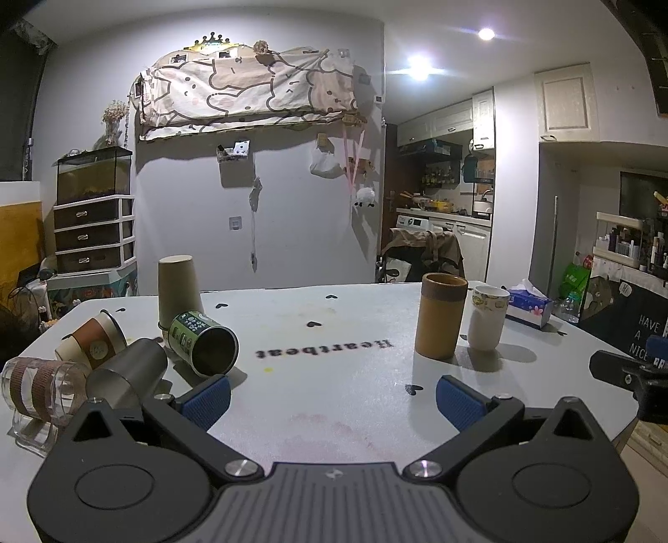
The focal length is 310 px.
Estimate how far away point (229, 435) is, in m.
0.283
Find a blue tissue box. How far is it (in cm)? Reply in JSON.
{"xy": [530, 310], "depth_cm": 55.9}
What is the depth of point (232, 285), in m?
1.316
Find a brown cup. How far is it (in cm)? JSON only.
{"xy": [444, 291], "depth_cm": 41.5}
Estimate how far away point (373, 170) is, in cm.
129.6
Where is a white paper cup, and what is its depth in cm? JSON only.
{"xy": [490, 300], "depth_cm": 43.3}
